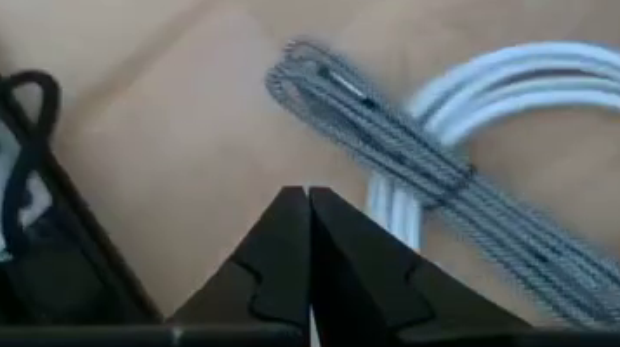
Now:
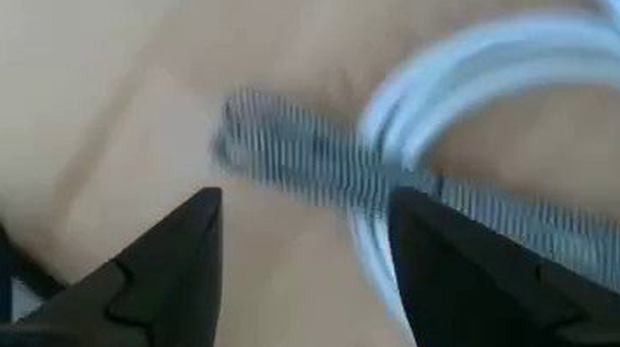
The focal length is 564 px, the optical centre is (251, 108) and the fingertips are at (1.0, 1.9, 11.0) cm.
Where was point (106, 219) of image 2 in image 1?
[134, 126]
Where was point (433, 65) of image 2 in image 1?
[487, 67]
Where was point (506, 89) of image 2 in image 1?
[556, 102]
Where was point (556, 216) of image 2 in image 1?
[571, 235]
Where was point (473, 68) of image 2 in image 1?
[524, 79]
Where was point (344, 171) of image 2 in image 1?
[381, 138]
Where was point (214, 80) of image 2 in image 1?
[283, 24]
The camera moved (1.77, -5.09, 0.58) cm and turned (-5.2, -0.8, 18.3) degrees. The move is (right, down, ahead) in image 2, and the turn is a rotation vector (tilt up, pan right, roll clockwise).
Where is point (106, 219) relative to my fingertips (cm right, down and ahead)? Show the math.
Match in image 1: (134, 126)
Lens distortion: small
Corrected for the turn = (134, 126) rotated by (5.2, 0.8, -18.3) degrees = (146, 110)
Parallax in y = 110 − 219 = -109 px
Pixels from centre = 110 − 108 = 2 px
Depth = (focal length × move down − pixels from centre × move ahead) / parallax = (564 × (-5.09) − 2 × 0.58) / (-109) = (-2870.76 − 1.16) / (-109) = -2871.92 / (-109) = 26.3 cm
Right of the camera = (x − centre x) × depth / focal length = (106 − 251) × 26.3 / 564 = -6.8 cm
Down from the camera = (y − centre y) × depth / focal length = (219 − 108) × 26.3 / 564 = 5.2 cm
From the fingertips = (right, down, depth) − fingertips = (-6.8, 5.2, 26.3) − (1.0, 1.9, 11.0) = (-7.8, 3.3, 15.3) cm
If I closed now, would that point be between the fingertips? no
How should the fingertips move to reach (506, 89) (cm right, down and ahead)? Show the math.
Match in image 1: (556, 102)
Lens distortion: small
Corrected for the turn = (556, 102) rotated by (5.2, 0.8, -18.3) degrees = (544, -48)
Parallax in y = -48 − 89 = -137 px
Pixels from centre = -48 − 108 = -156 px
Depth = (focal length × move down − pixels from centre × move ahead) / parallax = (564 × (-5.09) − (-156) × 0.58) / (-137) = (-2870.76 − (-90.48)) / (-137) = -2780.28 / (-137) = 20.3 cm
Right of the camera = (x − centre x) × depth / focal length = (506 − 251) × 20.3 / 564 = 9.2 cm
Down from the camera = (y − centre y) × depth / focal length = (89 − 108) × 20.3 / 564 = -0.7 cm
From the fingertips = (right, down, depth) − fingertips = (9.2, -0.7, 20.3) − (1.0, 1.9, 11.0) = (8.2, -2.6, 9.3) cm
If I closed now, would that point be between the fingertips? no
